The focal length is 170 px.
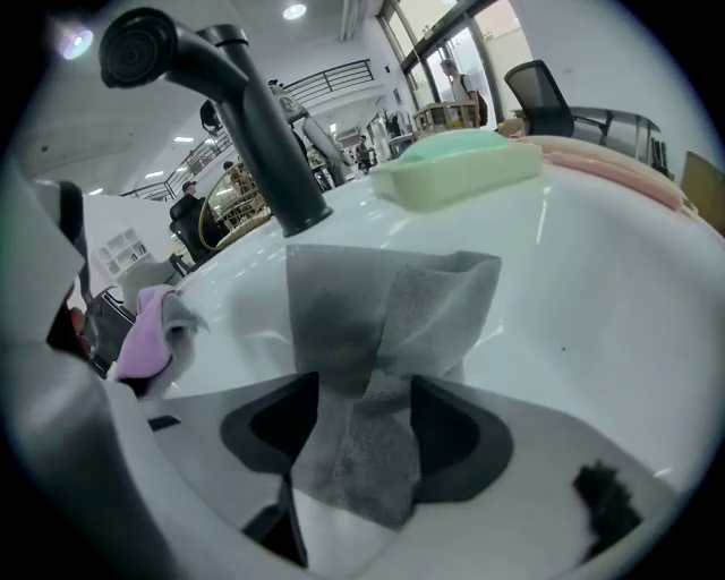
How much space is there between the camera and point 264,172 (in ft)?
0.283

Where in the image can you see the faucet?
(245, 124)

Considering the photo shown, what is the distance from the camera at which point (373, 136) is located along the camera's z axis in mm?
4046

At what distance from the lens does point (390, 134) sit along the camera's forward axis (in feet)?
11.303

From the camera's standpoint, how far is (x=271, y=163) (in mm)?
83

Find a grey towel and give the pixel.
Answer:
[385,330]

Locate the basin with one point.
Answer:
[588,296]
